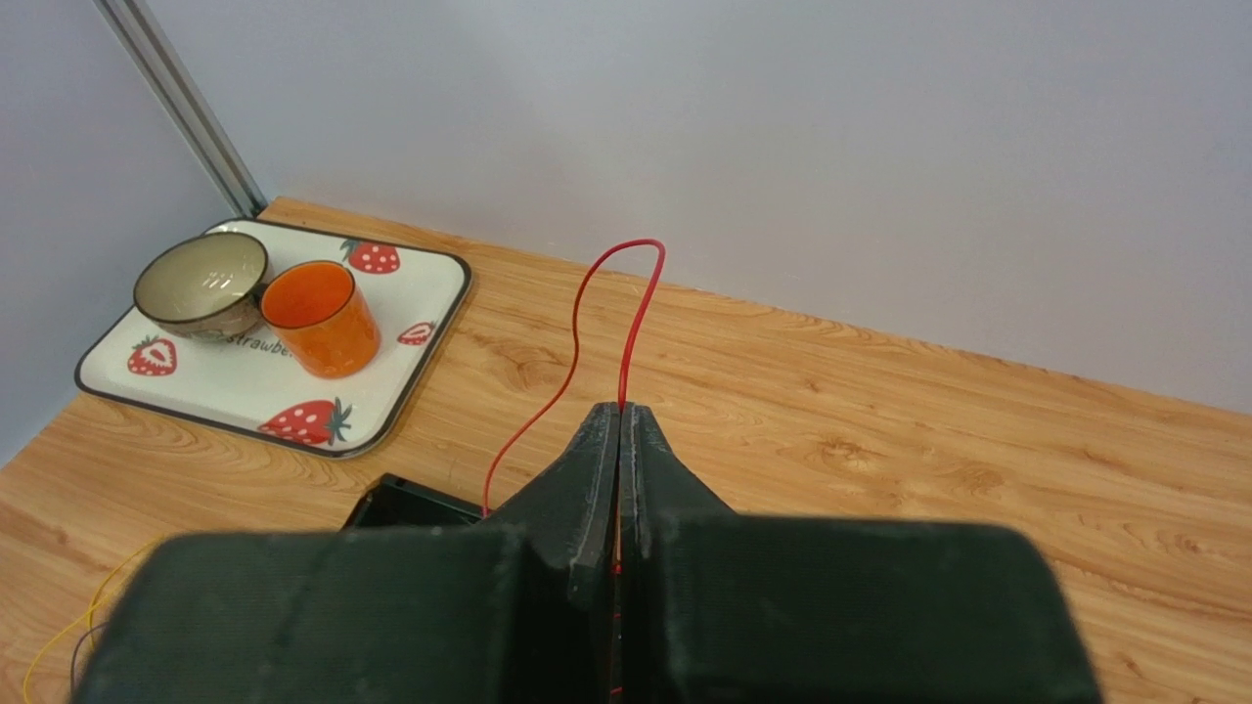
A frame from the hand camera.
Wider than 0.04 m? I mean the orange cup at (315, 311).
yes

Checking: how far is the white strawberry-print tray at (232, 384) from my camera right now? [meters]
0.634

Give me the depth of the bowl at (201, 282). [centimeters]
67.1

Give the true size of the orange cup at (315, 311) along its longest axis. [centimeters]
11.8

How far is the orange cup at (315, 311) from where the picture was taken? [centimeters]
61.4

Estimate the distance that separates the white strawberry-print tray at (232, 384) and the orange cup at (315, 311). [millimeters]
121

